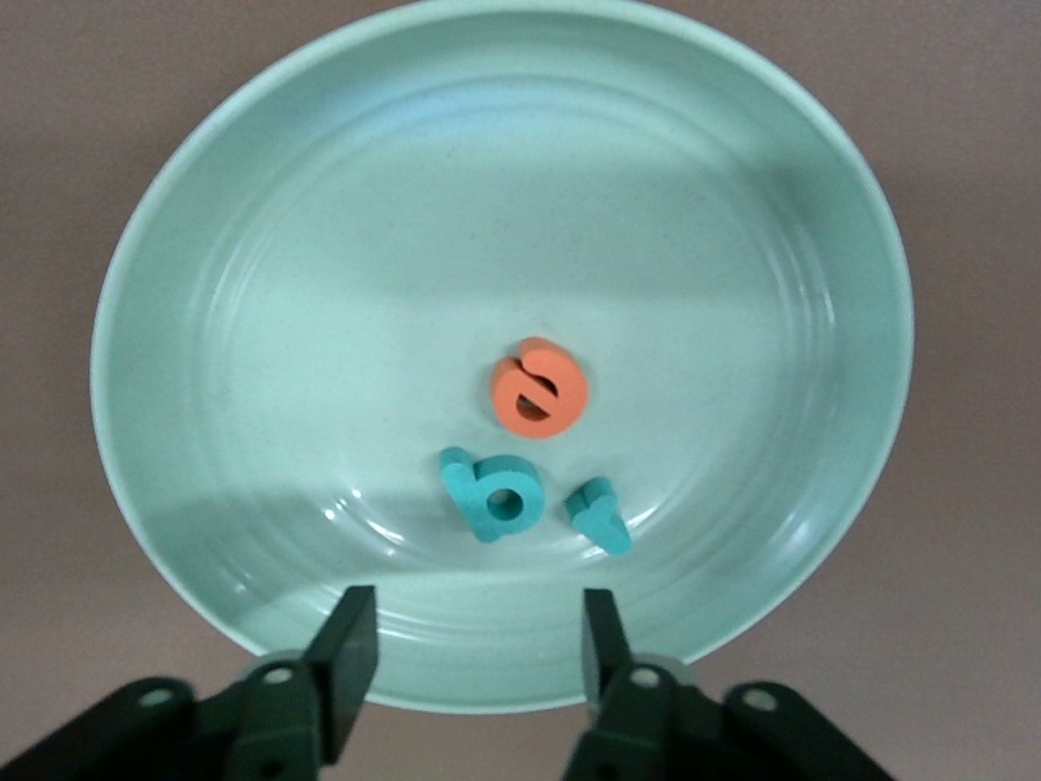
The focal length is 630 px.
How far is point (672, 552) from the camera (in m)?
0.203
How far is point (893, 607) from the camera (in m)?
0.243
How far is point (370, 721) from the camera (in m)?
0.241
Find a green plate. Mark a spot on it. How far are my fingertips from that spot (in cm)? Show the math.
Where the fingertips would meet: pixel (483, 622), depth ≈ 16.4 cm
Green plate: pixel (196, 213), depth ≈ 12.8 cm
Ahead = object depth − fingertip depth = 12.8 − 16.4 = -3.6 cm
Right of the fingertips ≈ -5.6 cm
Down from the fingertips ≈ -9.6 cm
Distance = √(ahead² + right² + down²) = √((-3.6)² + (-5.6)² + (-9.6)²) = 11.7 cm
